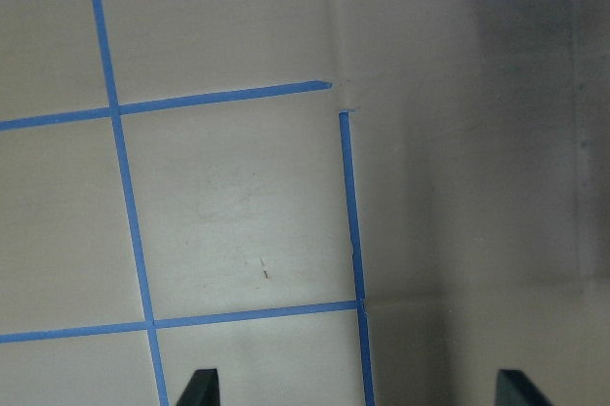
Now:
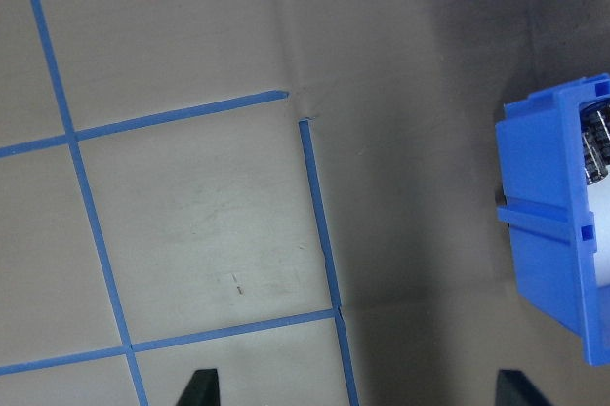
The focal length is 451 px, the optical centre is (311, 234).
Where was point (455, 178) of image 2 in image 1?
[487, 179]
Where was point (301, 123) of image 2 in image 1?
[341, 114]
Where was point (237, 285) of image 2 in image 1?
[264, 269]
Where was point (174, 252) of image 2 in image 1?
[205, 232]
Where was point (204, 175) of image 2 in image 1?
[242, 158]
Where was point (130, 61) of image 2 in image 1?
[179, 41]
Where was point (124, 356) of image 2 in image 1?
[145, 332]
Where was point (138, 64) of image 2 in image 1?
[187, 45]
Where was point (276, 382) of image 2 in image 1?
[294, 369]
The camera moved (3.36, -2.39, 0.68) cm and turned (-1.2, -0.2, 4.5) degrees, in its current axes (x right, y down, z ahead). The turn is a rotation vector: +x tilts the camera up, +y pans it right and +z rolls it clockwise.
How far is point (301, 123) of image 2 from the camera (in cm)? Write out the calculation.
In image 1: (341, 114)
Lens distortion: small
With the camera's turn undone = (341, 114) rotated by (1.2, 0.2, -4.5) degrees = (333, 102)
Disparity in x = 333 − 301 = 32 px
Pixels from centre = 333 − 311 = 22 px
Depth = (focal length × move right − pixels from centre × move ahead) / disparity = (451 × 3.36 − 22 × 0.68) / 32 = (1515.36 − 14.96) / 32 = 1500.4 / 32 = 46.9 cm
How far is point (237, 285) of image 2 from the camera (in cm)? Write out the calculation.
In image 1: (264, 269)
Lens distortion: small
With the camera's turn undone = (264, 269) rotated by (1.2, 0.2, -4.5) degrees = (268, 263)
Disparity in x = 268 − 237 = 31 px
Pixels from centre = 268 − 311 = -43 px
Depth = (focal length × move right − pixels from centre × move ahead) / disparity = (451 × 3.36 − (-43) × 0.68) / 31 = (1515.36 − (-29.24)) / 31 = 1544.6 / 31 = 49.8 cm
